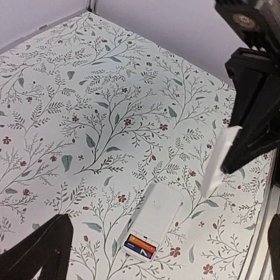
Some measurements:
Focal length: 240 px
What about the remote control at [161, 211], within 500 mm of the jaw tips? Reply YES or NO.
YES

